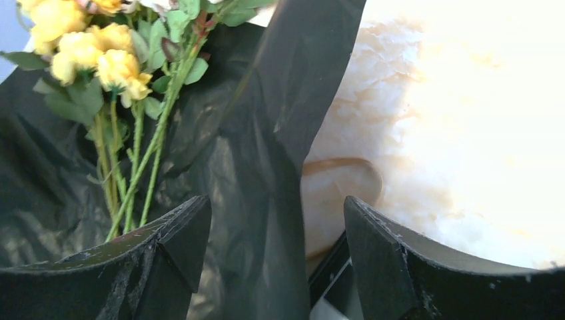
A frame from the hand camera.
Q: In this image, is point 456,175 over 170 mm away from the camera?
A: yes
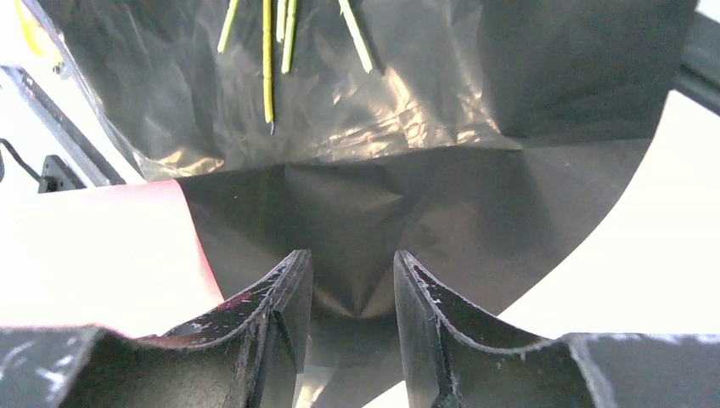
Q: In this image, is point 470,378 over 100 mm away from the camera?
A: no
